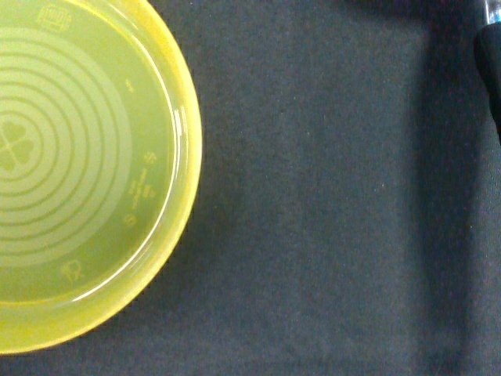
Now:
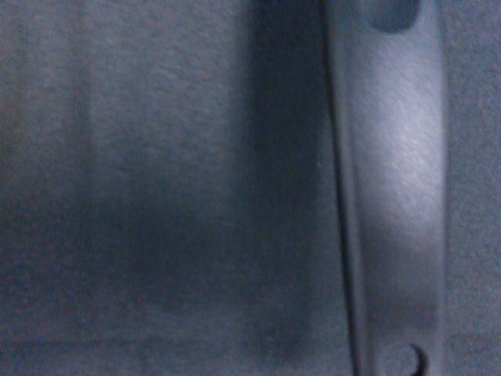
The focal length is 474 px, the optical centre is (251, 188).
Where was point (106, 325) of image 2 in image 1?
[310, 351]
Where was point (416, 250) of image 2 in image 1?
out of view
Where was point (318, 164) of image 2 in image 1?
[471, 231]
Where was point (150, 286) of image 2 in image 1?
[343, 322]
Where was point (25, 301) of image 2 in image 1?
[249, 332]
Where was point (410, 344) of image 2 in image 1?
out of view
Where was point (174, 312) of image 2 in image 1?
[361, 342]
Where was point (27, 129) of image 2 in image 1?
[251, 204]
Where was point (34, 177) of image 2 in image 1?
[255, 240]
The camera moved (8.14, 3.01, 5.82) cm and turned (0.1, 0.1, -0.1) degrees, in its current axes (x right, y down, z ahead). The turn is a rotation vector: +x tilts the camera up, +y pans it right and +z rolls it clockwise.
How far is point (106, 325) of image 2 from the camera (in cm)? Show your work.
In image 1: (310, 351)
Lens distortion: small
With the camera's turn undone = (310, 351) rotated by (-0.1, -0.1, 0.1) degrees = (309, 352)
Parallax in x = 309 - 106 = 203 px
Pixels from centre = 309 - 251 = 58 px
Depth = (focal length * move right - pixels from centre * move ahead) / parallax = (474 * 8.14 - 58 * 5.82) / 203 = (3858.36 - 337.56) / 203 = 3520.8 / 203 = 17.3 cm
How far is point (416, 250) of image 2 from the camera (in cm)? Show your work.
In image 1: out of view, so can't triangulate
Depth by eye: about 12.0 cm
